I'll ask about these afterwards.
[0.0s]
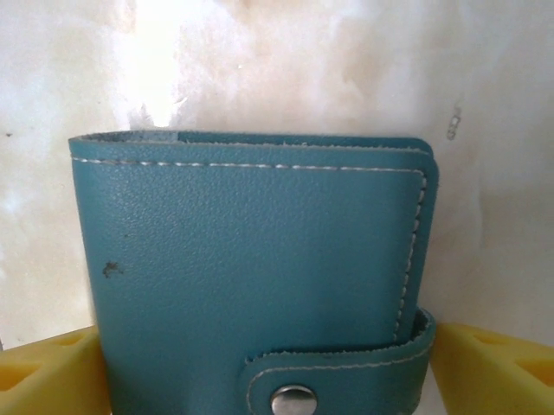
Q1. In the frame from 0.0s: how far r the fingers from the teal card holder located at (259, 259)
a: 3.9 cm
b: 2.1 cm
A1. a

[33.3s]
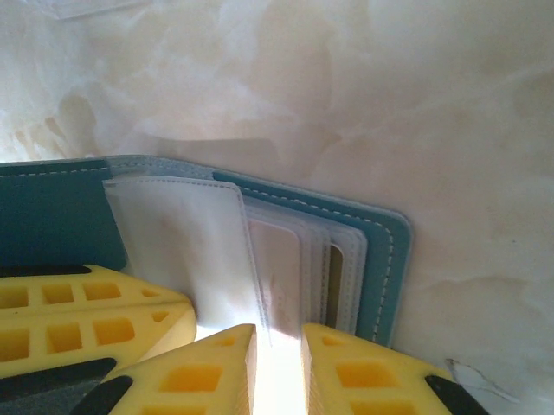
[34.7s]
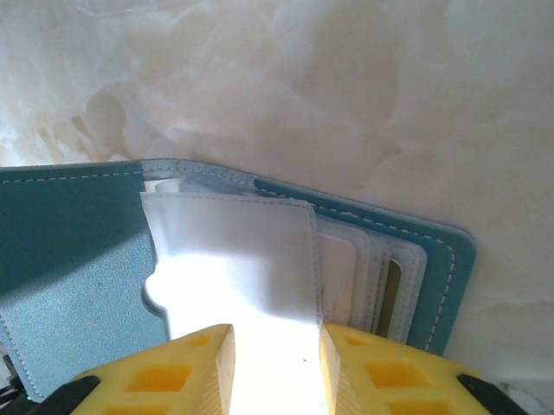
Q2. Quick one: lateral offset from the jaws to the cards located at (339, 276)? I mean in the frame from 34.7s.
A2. 1.4 cm right

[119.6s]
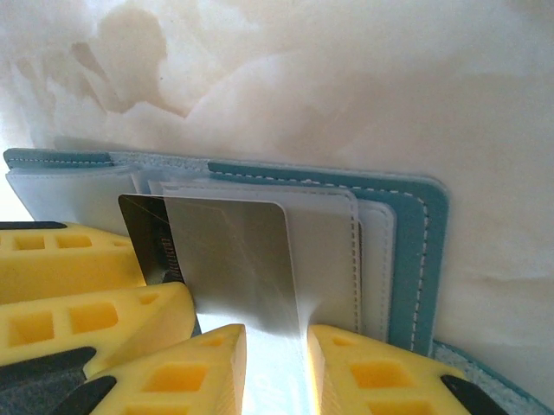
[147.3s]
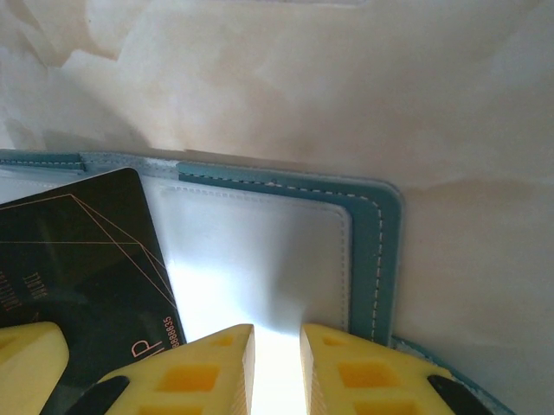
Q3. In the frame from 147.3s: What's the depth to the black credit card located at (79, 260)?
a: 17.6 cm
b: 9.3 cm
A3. b

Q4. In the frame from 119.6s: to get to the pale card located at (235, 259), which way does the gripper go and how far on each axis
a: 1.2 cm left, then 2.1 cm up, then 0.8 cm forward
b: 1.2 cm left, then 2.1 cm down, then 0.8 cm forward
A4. a

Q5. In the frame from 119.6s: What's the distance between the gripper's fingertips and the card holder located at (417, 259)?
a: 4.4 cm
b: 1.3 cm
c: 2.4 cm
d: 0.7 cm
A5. a

